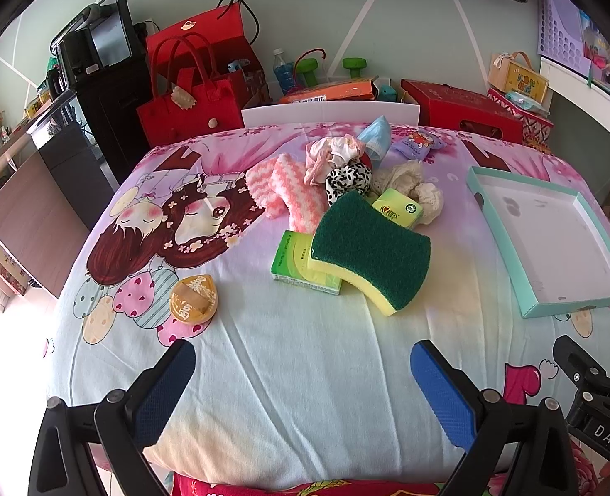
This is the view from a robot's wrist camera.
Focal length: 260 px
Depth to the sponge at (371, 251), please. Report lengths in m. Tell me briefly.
Somewhere near 0.201 meters.
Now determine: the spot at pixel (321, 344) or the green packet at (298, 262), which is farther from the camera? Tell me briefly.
The green packet at (298, 262) is further away.
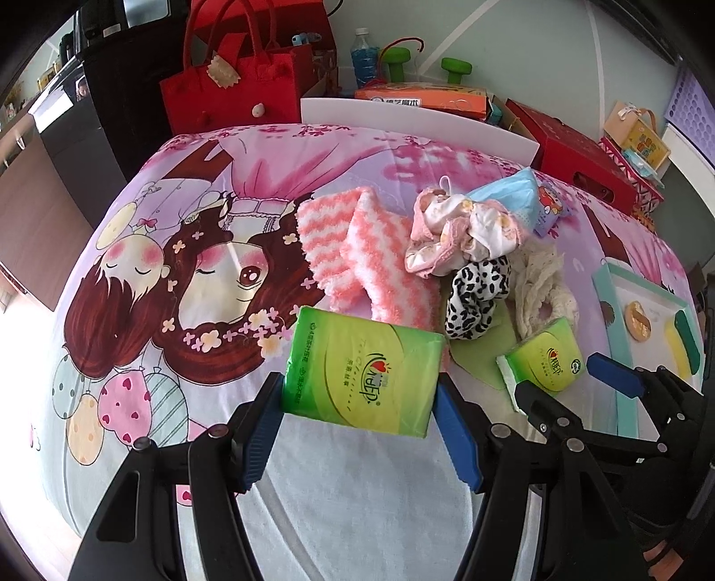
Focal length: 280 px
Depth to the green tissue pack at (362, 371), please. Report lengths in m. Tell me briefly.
Somewhere near 0.109 meters.
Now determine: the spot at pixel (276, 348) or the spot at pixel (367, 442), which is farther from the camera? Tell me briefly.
The spot at pixel (276, 348) is further away.
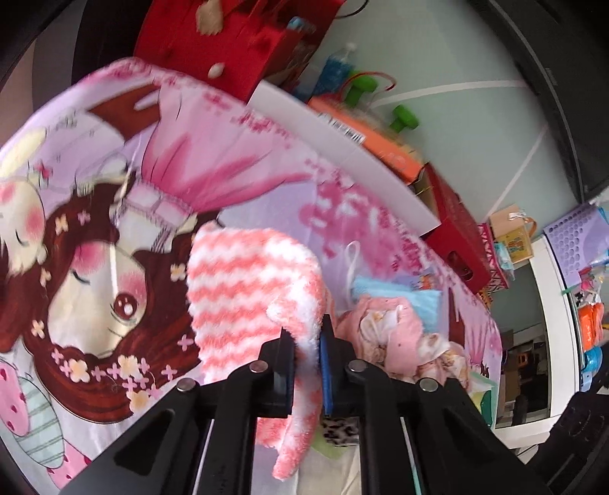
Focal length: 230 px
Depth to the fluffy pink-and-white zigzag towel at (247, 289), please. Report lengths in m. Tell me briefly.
Somewhere near 0.137 meters.
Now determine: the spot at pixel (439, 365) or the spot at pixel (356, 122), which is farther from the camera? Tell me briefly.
The spot at pixel (356, 122) is further away.
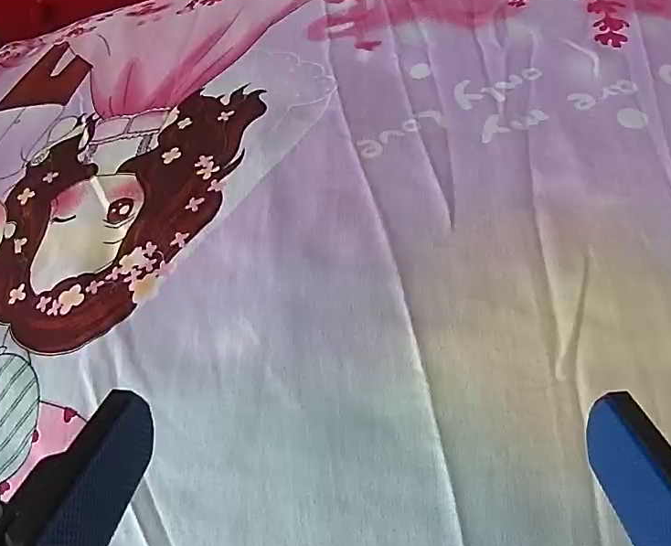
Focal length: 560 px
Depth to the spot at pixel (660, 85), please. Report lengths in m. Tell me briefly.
Somewhere near 0.291 meters.
